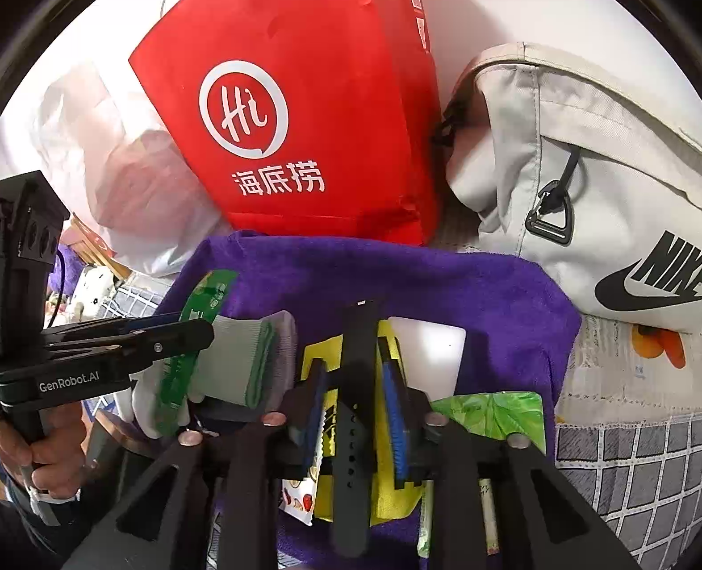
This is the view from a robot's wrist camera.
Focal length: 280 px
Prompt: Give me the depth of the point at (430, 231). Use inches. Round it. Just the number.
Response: 9

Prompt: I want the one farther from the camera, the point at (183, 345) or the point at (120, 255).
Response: point at (120, 255)

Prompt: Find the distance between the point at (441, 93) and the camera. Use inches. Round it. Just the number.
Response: 8

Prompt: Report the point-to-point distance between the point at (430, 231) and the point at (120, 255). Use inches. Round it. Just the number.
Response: 14

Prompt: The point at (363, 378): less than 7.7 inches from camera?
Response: Yes

